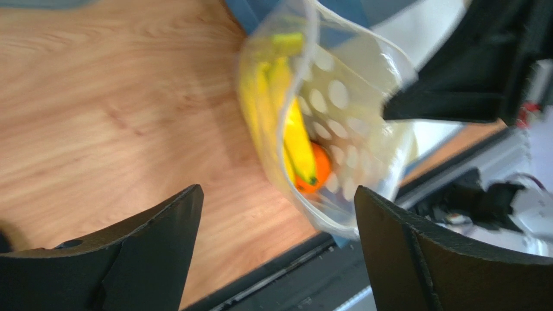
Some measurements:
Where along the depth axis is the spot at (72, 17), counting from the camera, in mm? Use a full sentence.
The depth of the spot at (72, 17) is 324 millimeters.
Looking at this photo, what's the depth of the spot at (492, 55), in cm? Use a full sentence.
The spot at (492, 55) lies at roughly 18.5 centimeters from the camera.
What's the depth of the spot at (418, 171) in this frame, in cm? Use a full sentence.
Measured from the camera, the spot at (418, 171) is 57.5 centimeters away.
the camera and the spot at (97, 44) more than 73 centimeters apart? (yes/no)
No
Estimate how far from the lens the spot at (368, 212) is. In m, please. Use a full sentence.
In camera coordinates, the spot at (368, 212) has a depth of 0.128 meters.
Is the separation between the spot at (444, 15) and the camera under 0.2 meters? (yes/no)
No
